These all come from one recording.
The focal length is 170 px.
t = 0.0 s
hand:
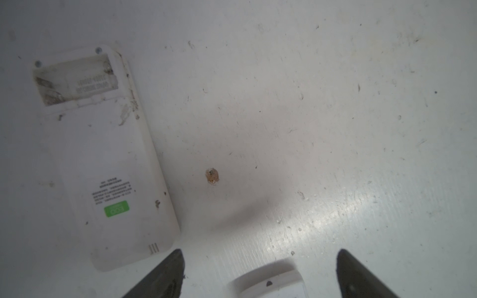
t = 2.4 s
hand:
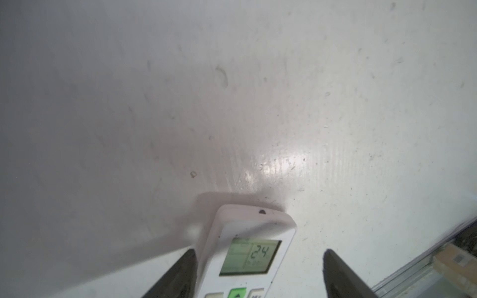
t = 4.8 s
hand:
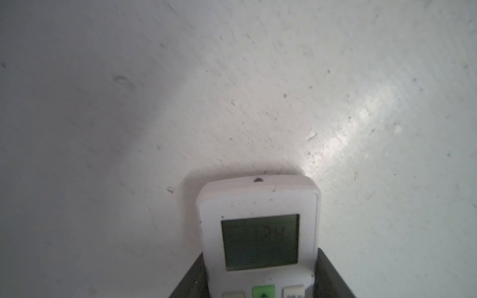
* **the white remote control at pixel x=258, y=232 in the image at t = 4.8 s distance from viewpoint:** 0.07 meters.
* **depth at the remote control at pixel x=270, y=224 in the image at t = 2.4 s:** 0.10 meters.
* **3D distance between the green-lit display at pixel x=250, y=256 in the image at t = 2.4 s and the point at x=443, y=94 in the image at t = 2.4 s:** 0.21 meters.
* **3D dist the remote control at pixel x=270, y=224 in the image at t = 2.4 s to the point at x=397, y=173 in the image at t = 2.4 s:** 0.14 meters.
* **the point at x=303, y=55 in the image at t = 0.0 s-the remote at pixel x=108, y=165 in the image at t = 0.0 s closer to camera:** The remote at pixel x=108, y=165 in the image at t = 0.0 s.
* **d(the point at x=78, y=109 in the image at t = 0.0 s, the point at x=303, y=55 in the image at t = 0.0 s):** 0.16 meters.
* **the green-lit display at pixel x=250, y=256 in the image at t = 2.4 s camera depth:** 0.10 meters.
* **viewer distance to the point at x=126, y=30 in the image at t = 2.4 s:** 0.06 meters.
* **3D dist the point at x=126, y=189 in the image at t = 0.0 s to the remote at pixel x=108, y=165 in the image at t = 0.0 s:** 0.02 meters.
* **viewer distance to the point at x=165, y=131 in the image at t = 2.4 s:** 0.08 meters.
